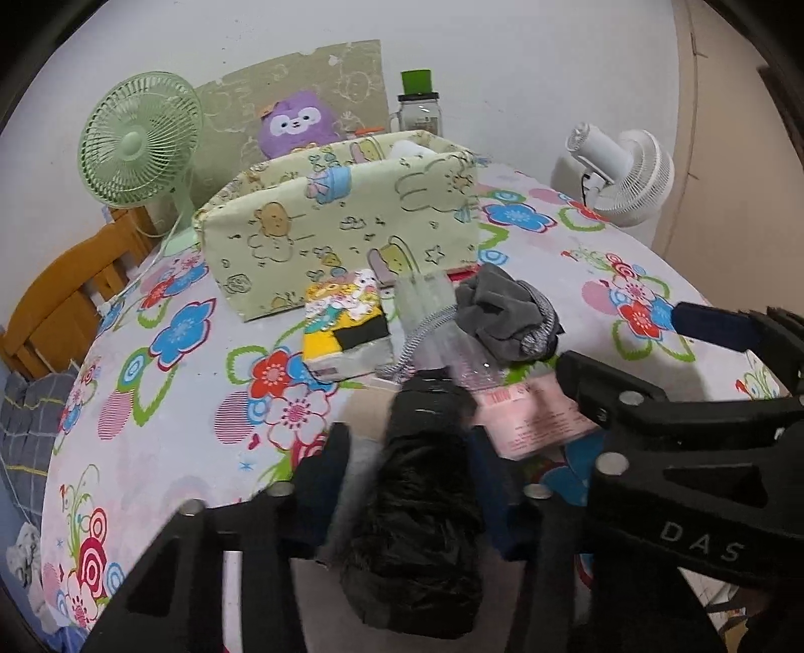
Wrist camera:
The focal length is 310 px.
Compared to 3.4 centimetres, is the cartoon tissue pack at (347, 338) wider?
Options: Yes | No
Yes
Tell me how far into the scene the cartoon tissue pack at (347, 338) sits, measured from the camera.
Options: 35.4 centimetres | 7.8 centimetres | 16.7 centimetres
16.7 centimetres
